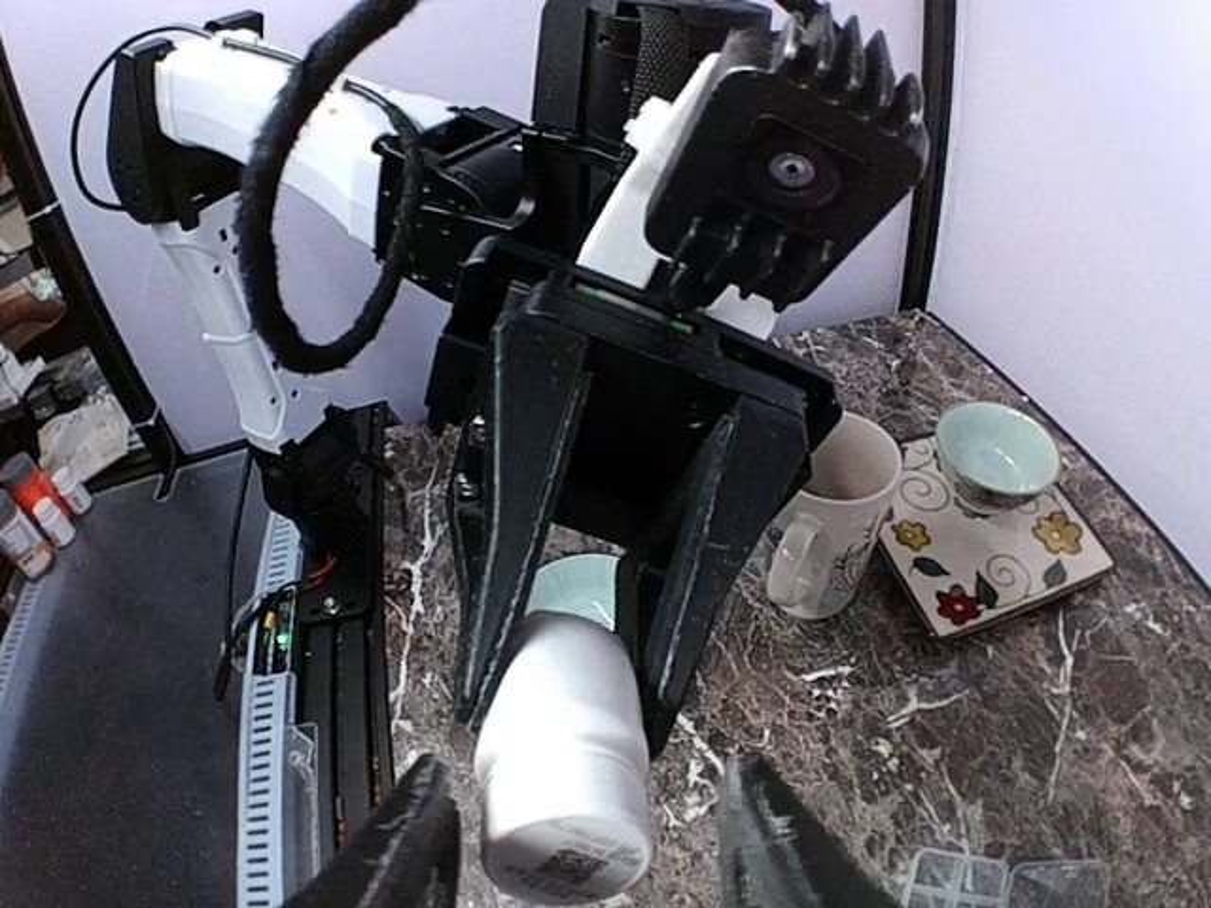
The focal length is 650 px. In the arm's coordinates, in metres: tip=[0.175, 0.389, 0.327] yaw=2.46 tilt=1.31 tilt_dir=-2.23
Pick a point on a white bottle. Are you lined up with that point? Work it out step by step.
White bottle: at (561, 755)
Spot straight below the gripper: (590, 784)
Gap right in the picture ≈ -0.004 m
Gap up in the picture ≈ 0.000 m
Picture right, in the arm's axes = (cos(yaw), sin(yaw)) = (cos(2.46), sin(2.46)) = (-0.777, 0.630)
Picture up, in the arm's axes = (-sin(yaw), cos(yaw)) = (-0.630, -0.777)
Move = gap right × picture right + gap up × picture up = -0.004 × (-0.777, 0.630) + 0.000 × (-0.630, -0.777) = (0.003, -0.003) m
New position = tip + move = (0.175, 0.389) + (0.003, -0.003) = (0.178, 0.386) m
Distance to move = √(0.003² + (-0.003)²) = 0.004 m
Lined up (within 0.02 m)? 0.004 < 0.02, so yes
